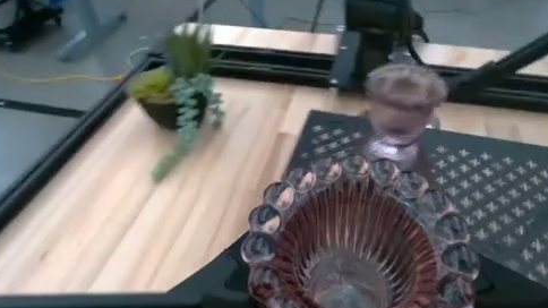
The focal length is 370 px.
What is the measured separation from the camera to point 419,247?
0.075 m

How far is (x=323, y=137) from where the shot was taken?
281 millimetres

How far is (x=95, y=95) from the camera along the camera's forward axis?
6.948ft

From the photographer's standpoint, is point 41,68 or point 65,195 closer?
point 65,195

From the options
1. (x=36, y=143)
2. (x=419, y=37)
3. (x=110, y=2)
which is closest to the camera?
(x=419, y=37)

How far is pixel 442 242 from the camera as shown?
0.071 metres

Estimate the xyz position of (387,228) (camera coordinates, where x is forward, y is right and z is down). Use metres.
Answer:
(0.079, 0.025, 0.017)

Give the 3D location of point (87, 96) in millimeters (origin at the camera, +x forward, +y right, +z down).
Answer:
(2112, -1023, -314)

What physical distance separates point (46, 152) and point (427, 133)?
0.445 meters

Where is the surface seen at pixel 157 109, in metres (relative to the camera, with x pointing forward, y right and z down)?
(0.476, -0.145, -0.056)

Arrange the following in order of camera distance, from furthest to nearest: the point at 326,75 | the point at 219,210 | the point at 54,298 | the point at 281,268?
the point at 326,75 > the point at 219,210 > the point at 281,268 > the point at 54,298

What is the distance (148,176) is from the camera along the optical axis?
452mm

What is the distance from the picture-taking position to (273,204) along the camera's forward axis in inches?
3.06

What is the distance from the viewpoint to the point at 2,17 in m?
2.499

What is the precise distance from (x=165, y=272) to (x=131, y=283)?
31 millimetres

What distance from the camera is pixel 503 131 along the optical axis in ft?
1.541

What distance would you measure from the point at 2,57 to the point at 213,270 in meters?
3.023

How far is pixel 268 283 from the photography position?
0.065 meters

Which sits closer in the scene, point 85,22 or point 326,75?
point 326,75

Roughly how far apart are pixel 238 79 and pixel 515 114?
417mm

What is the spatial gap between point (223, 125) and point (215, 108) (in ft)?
0.091

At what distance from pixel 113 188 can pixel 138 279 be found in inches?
5.16

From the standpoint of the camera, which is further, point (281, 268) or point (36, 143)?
point (36, 143)
